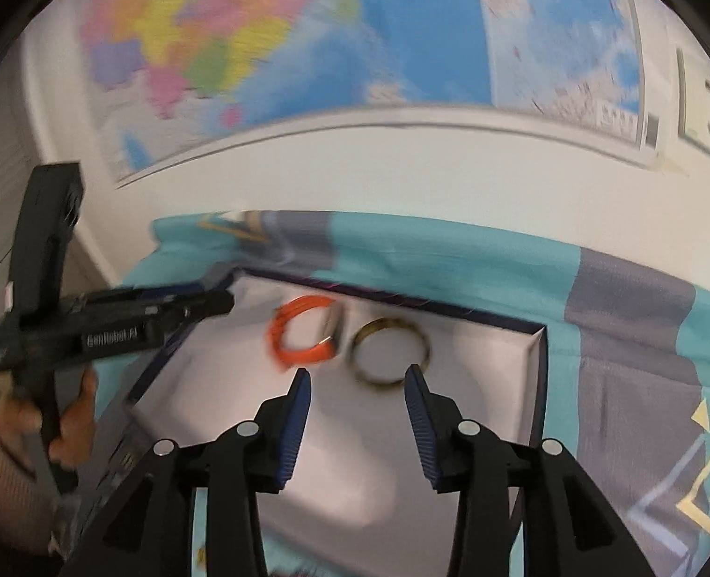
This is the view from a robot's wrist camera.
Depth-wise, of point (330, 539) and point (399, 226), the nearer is point (330, 539).
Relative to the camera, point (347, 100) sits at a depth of 21.9 cm.
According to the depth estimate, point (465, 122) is 19.3 cm from the camera.
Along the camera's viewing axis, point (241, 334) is 25.6 cm out.
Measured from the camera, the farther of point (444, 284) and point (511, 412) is point (444, 284).
